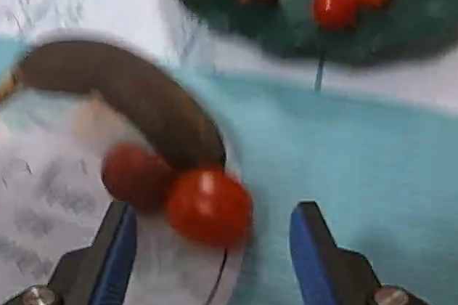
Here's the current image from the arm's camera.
(1) How much is the width of the red tomato located at x=208, y=205, in cm? Just the number.
Solution: 3.5
(2) How far is the dark green leaf-shaped plate located at x=434, y=9 from me, looking through this camera, in cm? Just the number.
Solution: 25.2
(3) How far is the red tomato located at x=208, y=205 from me, looking through this camera, in cm? Just the number.
Solution: 17.0
